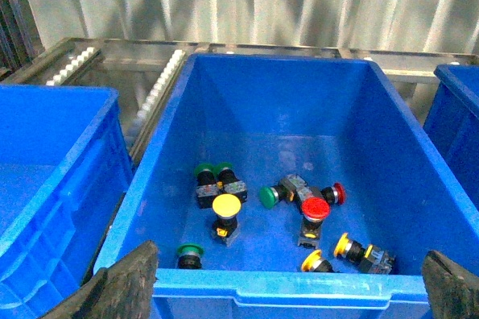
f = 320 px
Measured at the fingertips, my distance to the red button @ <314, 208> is 14 in.
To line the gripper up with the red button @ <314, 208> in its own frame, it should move 3 in to the right and 7 in down.
